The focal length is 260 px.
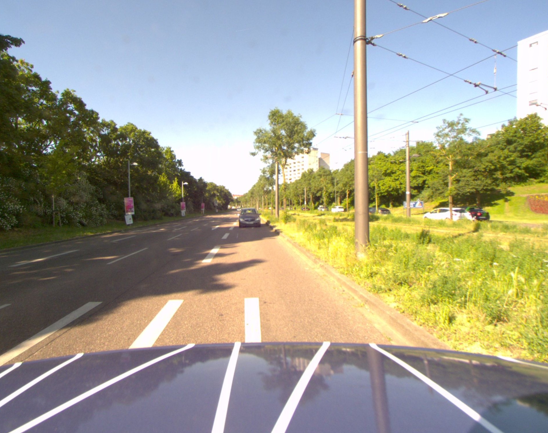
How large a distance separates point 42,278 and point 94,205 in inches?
855

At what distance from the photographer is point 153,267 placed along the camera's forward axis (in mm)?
7494

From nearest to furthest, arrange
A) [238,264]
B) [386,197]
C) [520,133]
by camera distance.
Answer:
[238,264], [520,133], [386,197]

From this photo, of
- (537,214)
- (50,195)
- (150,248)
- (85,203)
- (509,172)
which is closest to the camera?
(150,248)

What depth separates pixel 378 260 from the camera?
6.19 m

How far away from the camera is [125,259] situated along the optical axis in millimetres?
8582

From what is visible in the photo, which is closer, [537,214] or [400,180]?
[537,214]

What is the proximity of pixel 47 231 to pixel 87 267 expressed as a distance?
1232 cm

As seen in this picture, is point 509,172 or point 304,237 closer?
point 304,237

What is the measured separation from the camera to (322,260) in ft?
23.2

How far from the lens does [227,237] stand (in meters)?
14.9

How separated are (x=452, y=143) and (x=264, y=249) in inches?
686

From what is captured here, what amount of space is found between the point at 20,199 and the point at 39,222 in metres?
2.02

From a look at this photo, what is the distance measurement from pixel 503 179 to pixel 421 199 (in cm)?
1027

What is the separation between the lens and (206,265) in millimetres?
7681

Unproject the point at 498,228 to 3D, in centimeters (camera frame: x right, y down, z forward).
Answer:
(1147, 60, 1558)

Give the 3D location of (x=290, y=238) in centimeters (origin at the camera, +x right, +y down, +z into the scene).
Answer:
(62, 103, 1241)

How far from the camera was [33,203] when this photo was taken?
17.0 meters

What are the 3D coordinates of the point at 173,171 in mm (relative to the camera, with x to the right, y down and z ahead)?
(-22545, -9909, 54936)

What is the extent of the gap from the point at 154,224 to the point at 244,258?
72.4 feet

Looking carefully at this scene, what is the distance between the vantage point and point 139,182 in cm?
2790

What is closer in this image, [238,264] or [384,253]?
[384,253]

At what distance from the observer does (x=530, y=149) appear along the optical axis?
44.5m
